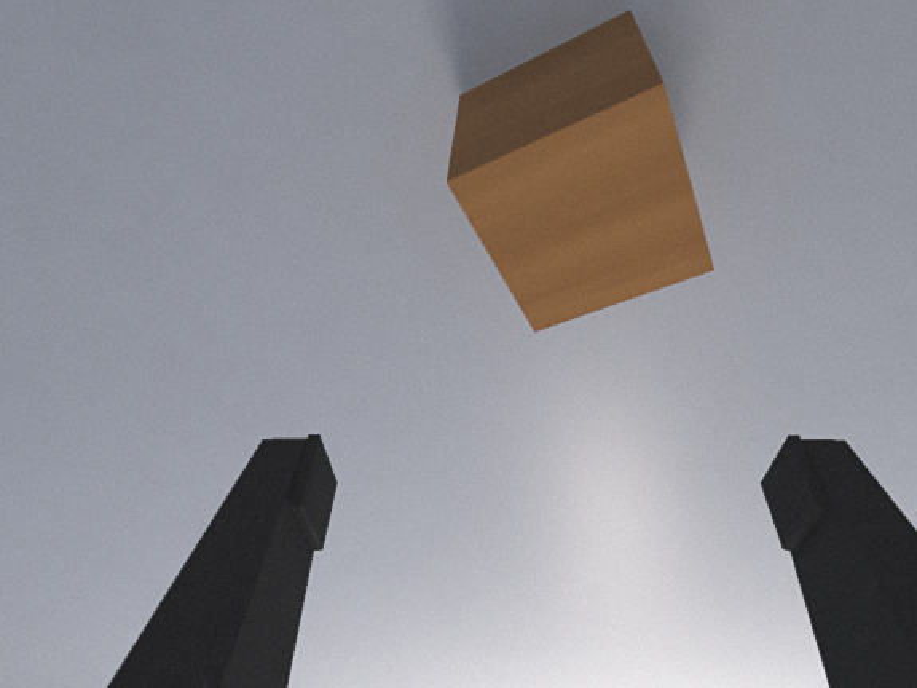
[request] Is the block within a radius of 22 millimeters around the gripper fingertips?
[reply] no
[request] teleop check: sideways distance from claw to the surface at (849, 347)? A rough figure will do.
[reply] right by 88 millimeters
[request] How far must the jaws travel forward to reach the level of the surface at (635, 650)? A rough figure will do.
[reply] 45 millimeters
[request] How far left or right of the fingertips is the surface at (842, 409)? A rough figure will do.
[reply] right by 97 millimeters
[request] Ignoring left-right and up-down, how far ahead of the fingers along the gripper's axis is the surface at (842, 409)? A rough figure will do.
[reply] 49 millimeters
